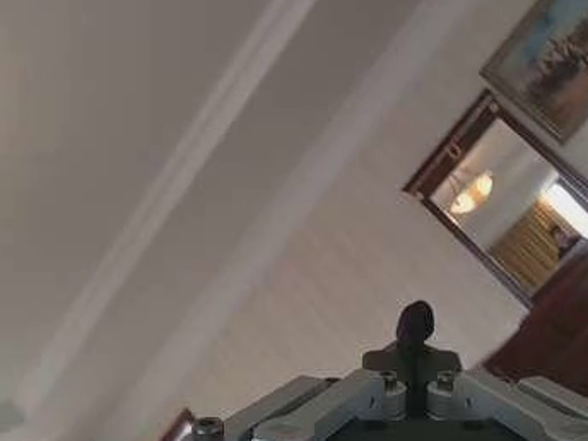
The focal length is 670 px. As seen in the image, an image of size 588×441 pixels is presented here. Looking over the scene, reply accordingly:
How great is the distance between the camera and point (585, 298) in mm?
2911

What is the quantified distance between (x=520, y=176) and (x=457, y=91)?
60.0 cm

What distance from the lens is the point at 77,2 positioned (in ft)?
7.640

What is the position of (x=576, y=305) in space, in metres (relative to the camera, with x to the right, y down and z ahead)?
(1.291, 0.388, 2.933)

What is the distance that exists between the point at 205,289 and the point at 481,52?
229.5cm

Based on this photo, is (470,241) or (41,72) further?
(470,241)

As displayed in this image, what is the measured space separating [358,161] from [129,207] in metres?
1.351

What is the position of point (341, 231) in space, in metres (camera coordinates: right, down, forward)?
(0.296, 0.067, 4.106)

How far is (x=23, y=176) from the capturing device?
2.799 metres

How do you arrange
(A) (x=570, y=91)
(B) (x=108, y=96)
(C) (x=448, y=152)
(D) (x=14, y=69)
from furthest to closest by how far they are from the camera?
(C) (x=448, y=152) > (A) (x=570, y=91) > (B) (x=108, y=96) > (D) (x=14, y=69)

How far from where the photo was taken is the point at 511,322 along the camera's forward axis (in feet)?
11.670

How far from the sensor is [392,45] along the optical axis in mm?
3701

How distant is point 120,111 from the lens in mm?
2882

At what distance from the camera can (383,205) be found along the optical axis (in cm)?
393.0

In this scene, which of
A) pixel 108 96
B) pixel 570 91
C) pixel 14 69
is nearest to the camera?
pixel 14 69

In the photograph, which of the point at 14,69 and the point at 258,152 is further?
the point at 258,152

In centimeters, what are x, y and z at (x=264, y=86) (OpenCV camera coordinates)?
(-13.4, -64.1, 322.5)

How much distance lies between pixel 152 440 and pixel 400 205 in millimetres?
2652

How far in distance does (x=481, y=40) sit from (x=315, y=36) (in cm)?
97.7

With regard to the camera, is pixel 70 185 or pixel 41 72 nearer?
pixel 41 72

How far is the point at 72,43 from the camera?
245.2cm

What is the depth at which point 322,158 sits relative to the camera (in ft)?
13.274

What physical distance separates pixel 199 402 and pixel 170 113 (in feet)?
8.021
